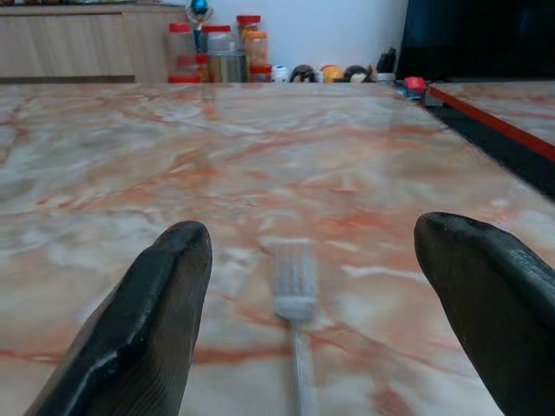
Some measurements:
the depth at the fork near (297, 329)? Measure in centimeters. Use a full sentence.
The distance from the camera to the fork near (297, 329) is 18.7cm.
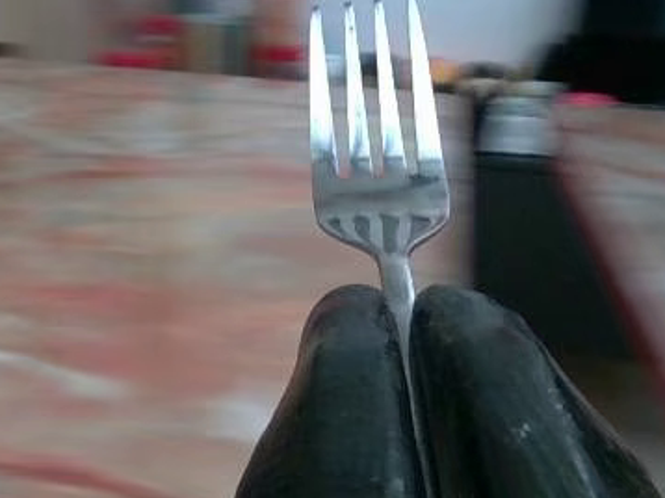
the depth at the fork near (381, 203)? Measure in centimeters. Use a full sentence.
The distance from the camera to the fork near (381, 203) is 12.8cm.
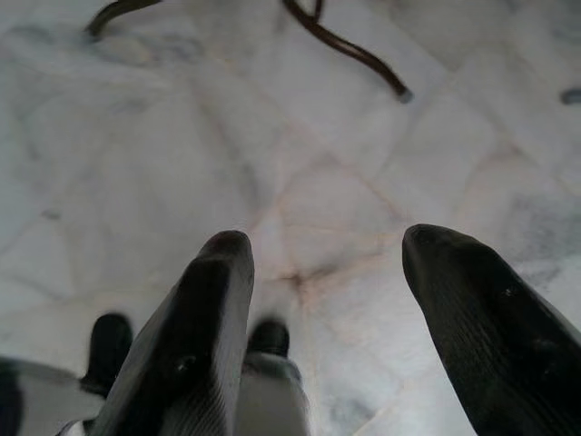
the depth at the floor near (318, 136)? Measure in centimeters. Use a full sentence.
The distance from the camera to the floor near (318, 136) is 72.3cm.
